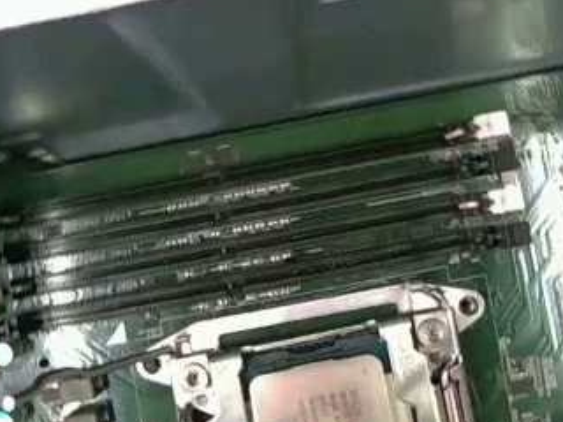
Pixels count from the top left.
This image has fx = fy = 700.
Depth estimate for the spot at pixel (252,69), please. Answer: 13.9cm
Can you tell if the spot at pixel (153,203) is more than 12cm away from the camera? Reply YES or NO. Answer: YES
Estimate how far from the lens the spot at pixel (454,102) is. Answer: 20.3cm
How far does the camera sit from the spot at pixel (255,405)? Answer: 19.7cm
